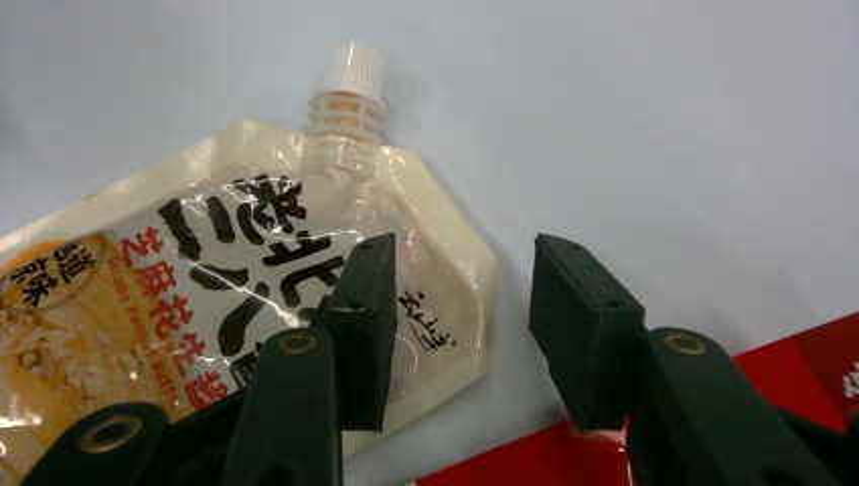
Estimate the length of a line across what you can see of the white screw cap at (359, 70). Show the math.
Actual size ≈ 1.6 cm
Opposite edges: (327, 64), (383, 76)
Apparent size = √((383 - 327)² + (76 - 64)²) = 57 px
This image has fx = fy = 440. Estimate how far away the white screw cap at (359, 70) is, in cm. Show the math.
Distance from the camera = focal length · actual size / apparent size = 440 · 1.6 / 57 = 12.4 cm
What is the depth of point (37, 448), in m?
0.089
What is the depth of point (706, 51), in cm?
14.8
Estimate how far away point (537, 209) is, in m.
0.126
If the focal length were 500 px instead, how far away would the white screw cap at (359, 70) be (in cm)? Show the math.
Distance from the camera = focal length · actual size / apparent size = 500 · 1.6 / 57 = 14.0 cm
